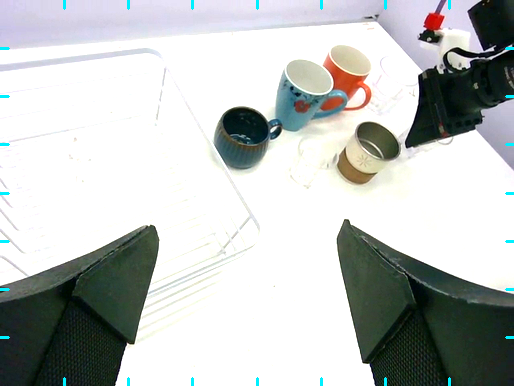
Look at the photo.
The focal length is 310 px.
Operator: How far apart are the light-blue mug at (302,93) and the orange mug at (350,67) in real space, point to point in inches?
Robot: 6.3 inches
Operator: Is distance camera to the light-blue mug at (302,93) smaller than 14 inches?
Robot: no
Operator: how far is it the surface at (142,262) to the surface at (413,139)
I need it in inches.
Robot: 19.4 inches
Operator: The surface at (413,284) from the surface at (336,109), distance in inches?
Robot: 19.4 inches
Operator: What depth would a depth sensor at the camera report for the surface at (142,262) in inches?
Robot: 5.2 inches
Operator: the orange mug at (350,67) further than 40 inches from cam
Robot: no
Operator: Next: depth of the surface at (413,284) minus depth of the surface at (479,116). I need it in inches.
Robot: -14.4 inches
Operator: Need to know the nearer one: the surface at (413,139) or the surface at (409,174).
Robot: the surface at (413,139)
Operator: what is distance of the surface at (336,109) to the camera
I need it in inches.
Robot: 20.9 inches
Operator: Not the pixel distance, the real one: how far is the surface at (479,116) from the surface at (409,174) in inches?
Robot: 6.4 inches
